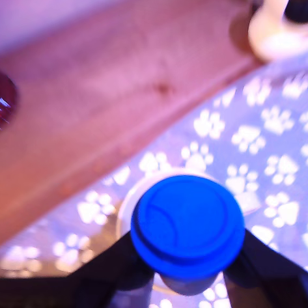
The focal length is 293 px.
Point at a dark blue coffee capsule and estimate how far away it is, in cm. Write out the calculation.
Location: (187, 226)
Endpoints: (146, 191), (230, 263)
Apparent size = √((230 - 146)² + (263 - 191)²) = 111 px
Physical size ≈ 3.2 cm
Distance from the camera = focal length · physical size / apparent size = 293 · 3.2 / 111 = 8.4 cm
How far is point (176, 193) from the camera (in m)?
0.092
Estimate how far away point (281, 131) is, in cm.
31.5
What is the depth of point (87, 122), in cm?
31.3
